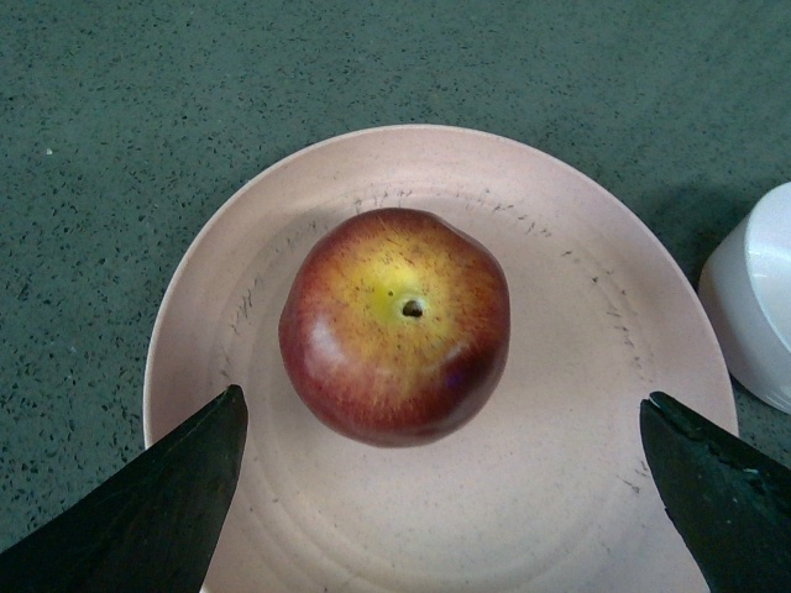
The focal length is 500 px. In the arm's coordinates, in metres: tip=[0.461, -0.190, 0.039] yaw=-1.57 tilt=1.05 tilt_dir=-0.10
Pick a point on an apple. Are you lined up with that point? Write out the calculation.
Apple: pixel (397, 324)
Where the gripper would land if lowered straight down: (365, 484)
Gap right in the picture ~ -0.004 m
Gap up in the picture ~ 0.029 m
Picture right, in the arm's axes = (cos(yaw), sin(yaw)) = (cos(-1.57), sin(-1.57)) = (0.001, -1.000)
Picture up, in the arm's axes = (-sin(yaw), cos(yaw)) = (1.000, 0.001)
Move = gap right * picture right + gap up * picture up = -0.004 * (0.001, -1.000) + 0.029 * (1.000, 0.001) = (0.029, 0.004) m
Goal = tip + move = (0.461, -0.190) + (0.029, 0.004) = (0.490, -0.186) m
Length of the move = sqrt(0.029**2 + 0.004**2) = 0.029 m
Lined up (within 0.02 m)? 0.029 >= 0.02, so no
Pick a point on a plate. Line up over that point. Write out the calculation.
Plate: pixel (582, 372)
Where the gripper would land if lowered straight down: (365, 484)
Gap right in the picture ~ 0.092 m
Gap up in the picture ~ 0.049 m
Picture right, in the arm's axes = (cos(yaw), sin(yaw)) = (cos(-1.57), sin(-1.57)) = (0.001, -1.000)
Picture up, in the arm's axes = (-sin(yaw), cos(yaw)) = (1.000, 0.001)
Move = gap right * picture right + gap up * picture up = 0.092 * (0.001, -1.000) + 0.049 * (1.000, 0.001) = (0.049, -0.092) m
Goal = tip + move = (0.461, -0.190) + (0.049, -0.092) = (0.510, -0.282) m
Length of the move = sqrt(0.049**2 + (-0.092)**2) = 0.104 m
Lined up before the move (within 0.02 m)? 0.104 >= 0.02, so no
